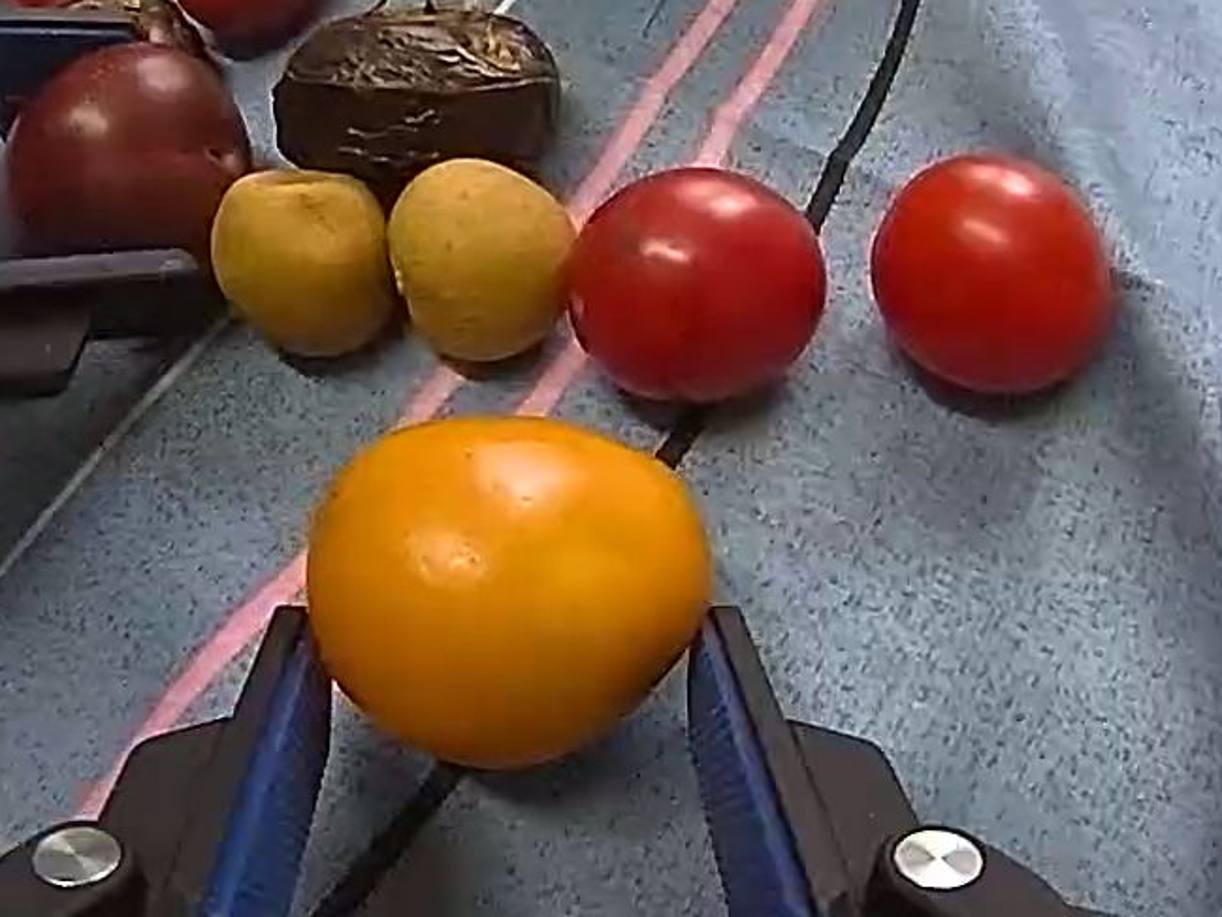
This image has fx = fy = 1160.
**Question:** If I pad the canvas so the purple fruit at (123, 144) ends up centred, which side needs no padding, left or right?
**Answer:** right

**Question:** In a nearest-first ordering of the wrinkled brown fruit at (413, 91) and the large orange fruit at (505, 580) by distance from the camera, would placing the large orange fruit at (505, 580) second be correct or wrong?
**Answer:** wrong

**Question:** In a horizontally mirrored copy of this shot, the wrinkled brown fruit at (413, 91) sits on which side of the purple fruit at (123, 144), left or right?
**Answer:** left

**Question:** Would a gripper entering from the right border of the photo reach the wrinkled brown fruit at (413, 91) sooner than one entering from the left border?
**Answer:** no

